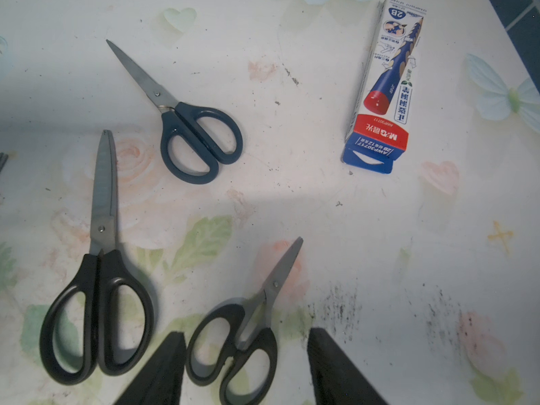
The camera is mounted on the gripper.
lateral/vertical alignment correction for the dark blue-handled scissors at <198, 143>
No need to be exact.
4 centimeters to the left, then 5 centimeters up

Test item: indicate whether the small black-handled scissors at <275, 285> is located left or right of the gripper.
right

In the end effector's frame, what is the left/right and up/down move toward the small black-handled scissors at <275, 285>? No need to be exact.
3 centimeters to the right, then 4 centimeters down

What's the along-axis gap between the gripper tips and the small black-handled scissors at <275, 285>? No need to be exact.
6 centimeters

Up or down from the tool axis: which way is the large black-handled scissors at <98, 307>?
down

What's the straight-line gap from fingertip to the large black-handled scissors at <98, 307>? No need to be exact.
11 centimeters

